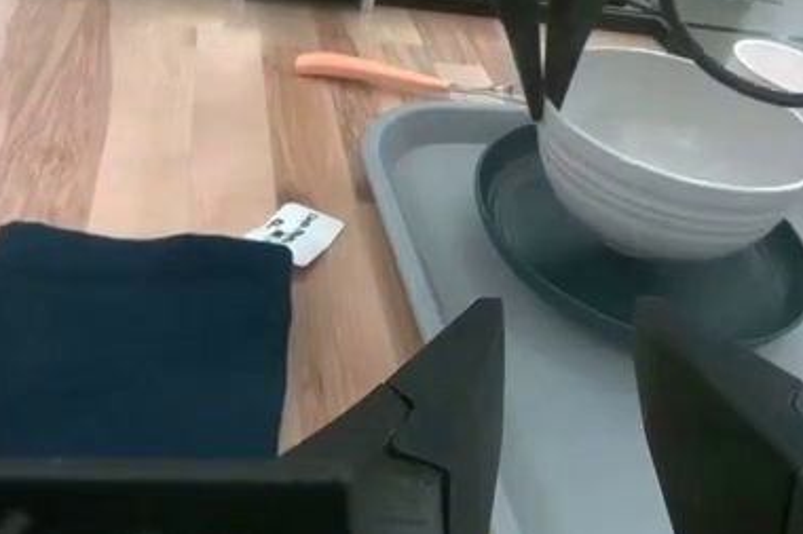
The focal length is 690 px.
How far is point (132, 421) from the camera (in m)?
0.25
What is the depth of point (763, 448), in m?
0.06
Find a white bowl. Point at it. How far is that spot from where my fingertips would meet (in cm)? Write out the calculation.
Where the fingertips would meet: at (569, 323), depth ≈ 10.9 cm
White bowl: at (683, 157), depth ≈ 40.5 cm
Forward = object depth − fingertip depth = 40.5 − 10.9 = 29.6 cm
Right of the fingertips ≈ 9.6 cm
Down from the fingertips ≈ -4.7 cm
Straight-line distance = √(forward² + right² + down²) = √(29.6² + 9.6² + (-4.7)²) = 31.5 cm
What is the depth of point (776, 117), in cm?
38.1
